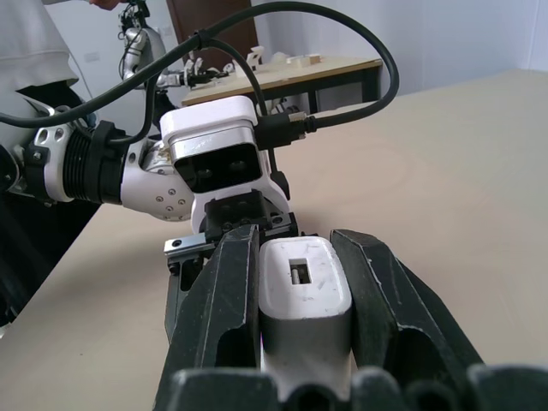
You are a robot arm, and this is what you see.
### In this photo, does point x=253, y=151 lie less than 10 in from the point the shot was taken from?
yes

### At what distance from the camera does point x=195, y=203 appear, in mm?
Roughly 205 mm from the viewpoint.

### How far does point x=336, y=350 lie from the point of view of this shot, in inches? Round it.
That's 3 in.

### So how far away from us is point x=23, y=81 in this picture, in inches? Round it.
I'd say 32 in.

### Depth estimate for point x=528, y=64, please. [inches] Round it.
That's 25 in.

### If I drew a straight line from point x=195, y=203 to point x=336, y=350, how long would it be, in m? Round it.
roughly 0.14 m

